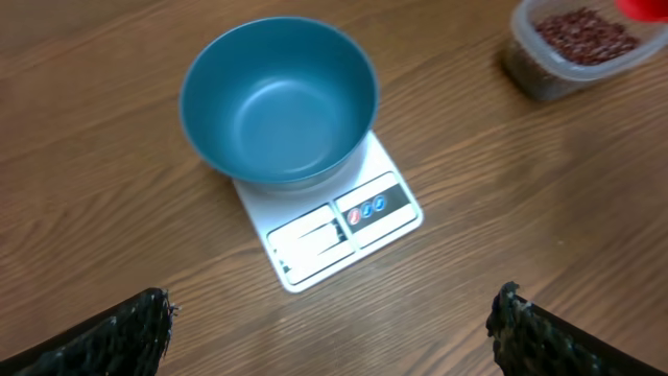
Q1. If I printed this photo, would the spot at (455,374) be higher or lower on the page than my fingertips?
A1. lower

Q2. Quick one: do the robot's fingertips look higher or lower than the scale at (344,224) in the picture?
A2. lower

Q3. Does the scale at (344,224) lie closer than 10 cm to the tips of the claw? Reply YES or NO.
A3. NO

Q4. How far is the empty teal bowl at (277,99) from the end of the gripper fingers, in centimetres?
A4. 29.2 cm

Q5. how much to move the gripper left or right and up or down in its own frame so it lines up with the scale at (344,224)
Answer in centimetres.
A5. right 1.0 cm, then down 10.3 cm

